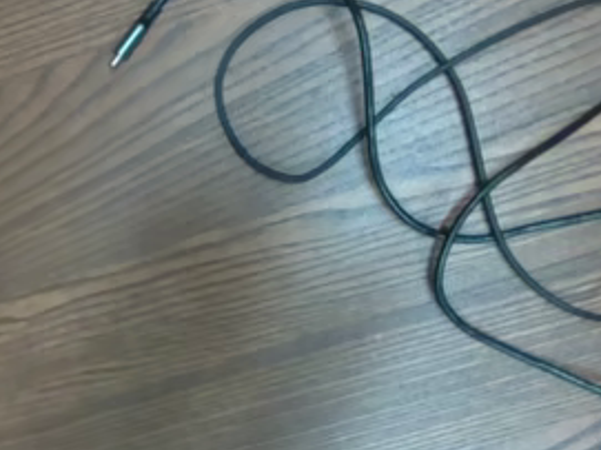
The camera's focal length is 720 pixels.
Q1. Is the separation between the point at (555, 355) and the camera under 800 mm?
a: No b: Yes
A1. b

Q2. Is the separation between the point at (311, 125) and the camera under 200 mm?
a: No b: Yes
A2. a

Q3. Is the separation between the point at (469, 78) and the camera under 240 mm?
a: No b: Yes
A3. a

